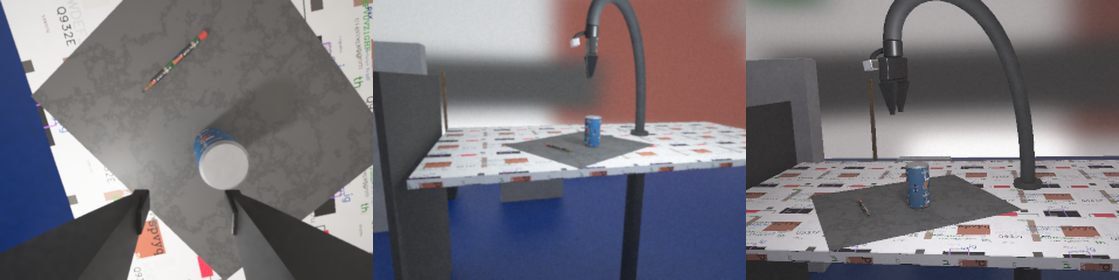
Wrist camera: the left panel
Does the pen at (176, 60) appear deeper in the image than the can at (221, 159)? yes
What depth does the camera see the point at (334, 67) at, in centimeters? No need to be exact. 37 cm
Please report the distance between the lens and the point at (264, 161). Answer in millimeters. 403 mm
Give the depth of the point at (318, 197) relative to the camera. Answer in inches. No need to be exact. 17 in
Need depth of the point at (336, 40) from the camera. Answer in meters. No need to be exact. 0.37 m
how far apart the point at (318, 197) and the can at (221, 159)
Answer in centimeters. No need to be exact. 27 cm
